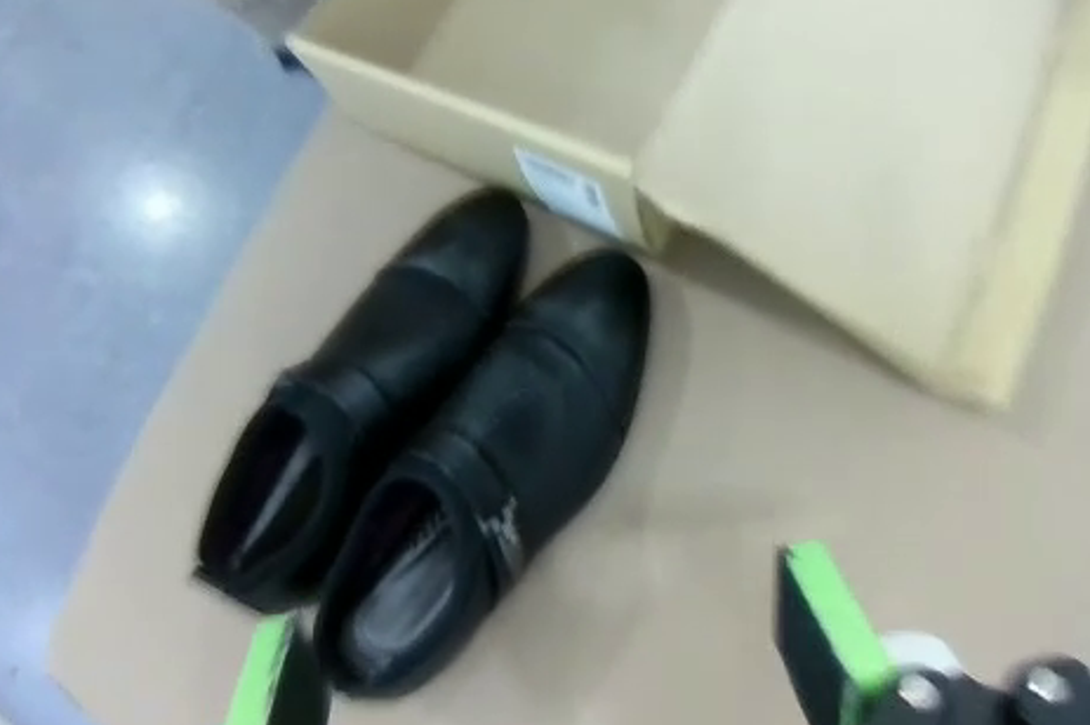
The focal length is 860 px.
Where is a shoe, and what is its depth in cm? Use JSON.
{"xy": [523, 443], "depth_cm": 42.3}
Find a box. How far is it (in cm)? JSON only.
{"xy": [780, 5], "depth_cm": 38.5}
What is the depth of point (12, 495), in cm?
172.0
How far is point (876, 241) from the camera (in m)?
0.41
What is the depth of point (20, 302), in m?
1.83
